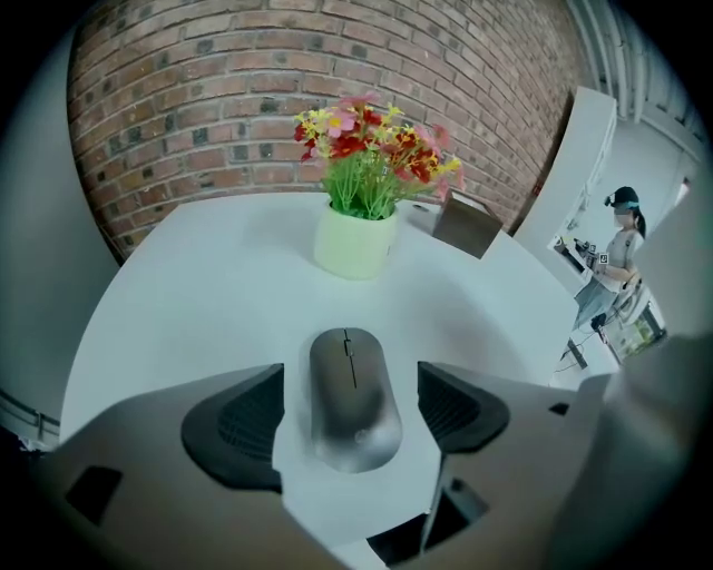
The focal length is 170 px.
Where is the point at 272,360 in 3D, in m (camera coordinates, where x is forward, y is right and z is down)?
(0.131, -0.073, 0.067)

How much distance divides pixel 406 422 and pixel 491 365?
129 millimetres

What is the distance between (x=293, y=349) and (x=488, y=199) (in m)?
1.090

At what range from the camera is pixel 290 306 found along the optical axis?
6.80 inches

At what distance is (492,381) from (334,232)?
180mm

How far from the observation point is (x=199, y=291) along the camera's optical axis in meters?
0.160

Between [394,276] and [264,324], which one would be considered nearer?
[264,324]

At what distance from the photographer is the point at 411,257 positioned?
0.281 meters

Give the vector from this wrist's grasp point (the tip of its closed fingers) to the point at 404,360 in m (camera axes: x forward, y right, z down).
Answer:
(0.042, 0.039, 0.021)

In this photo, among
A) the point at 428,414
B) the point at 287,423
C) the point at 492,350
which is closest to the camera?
the point at 428,414

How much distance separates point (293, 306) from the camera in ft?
0.569

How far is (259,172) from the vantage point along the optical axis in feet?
1.190

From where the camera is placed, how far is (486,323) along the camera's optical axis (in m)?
0.203

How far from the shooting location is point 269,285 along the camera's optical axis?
18.7 centimetres

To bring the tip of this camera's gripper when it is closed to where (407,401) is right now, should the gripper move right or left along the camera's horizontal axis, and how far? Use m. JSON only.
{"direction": "right", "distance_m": 0.036}

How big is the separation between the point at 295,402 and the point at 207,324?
119mm

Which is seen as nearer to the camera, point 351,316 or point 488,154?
point 351,316

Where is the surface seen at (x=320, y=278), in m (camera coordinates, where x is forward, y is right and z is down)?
(0.209, -0.046, -0.006)

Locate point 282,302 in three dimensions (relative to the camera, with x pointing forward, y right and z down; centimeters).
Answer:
(17.5, -8.1, 2.0)

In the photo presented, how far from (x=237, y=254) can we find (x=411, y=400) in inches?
10.99

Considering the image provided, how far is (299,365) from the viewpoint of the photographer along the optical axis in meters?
0.133

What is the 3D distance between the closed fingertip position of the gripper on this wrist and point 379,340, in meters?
0.056

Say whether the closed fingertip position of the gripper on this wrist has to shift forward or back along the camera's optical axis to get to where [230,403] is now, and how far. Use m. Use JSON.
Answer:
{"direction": "back", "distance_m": 0.071}

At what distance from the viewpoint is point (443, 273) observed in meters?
0.267

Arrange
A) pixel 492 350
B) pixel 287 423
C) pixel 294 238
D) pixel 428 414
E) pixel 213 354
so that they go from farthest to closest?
pixel 294 238 → pixel 492 350 → pixel 213 354 → pixel 287 423 → pixel 428 414

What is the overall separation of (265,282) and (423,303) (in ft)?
0.659

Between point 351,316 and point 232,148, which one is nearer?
point 351,316
